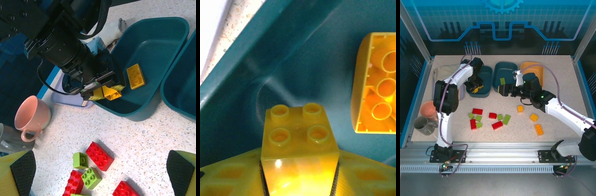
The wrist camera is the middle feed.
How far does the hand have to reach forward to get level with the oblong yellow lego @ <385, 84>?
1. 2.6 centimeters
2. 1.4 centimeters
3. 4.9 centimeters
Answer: 1. 2.6 centimeters
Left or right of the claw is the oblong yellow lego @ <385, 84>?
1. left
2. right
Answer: 2. right
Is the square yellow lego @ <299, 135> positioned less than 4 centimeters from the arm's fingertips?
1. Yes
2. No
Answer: 1. Yes
